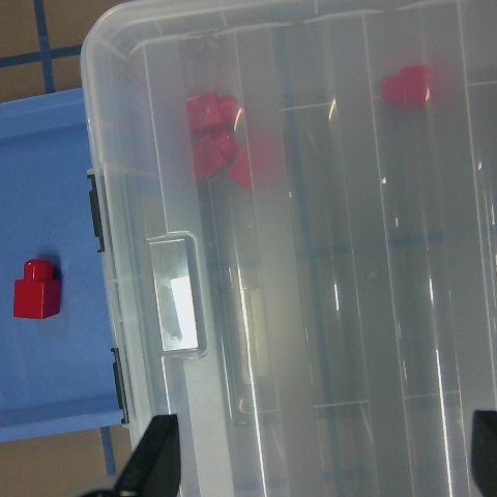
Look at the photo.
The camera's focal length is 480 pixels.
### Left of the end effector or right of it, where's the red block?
left

